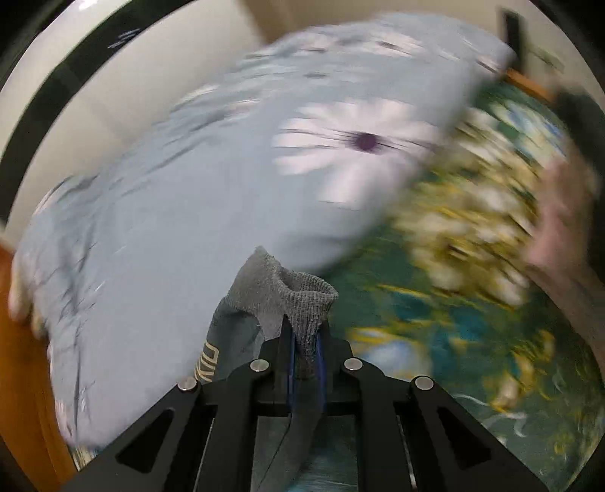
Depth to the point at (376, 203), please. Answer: 241 millimeters
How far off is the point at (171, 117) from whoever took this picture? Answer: 678 millimeters
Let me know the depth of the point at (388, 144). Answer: 232 millimeters
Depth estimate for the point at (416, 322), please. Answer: 198 millimeters
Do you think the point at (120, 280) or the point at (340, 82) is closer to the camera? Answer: The point at (340, 82)
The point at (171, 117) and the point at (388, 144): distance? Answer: 868 millimeters
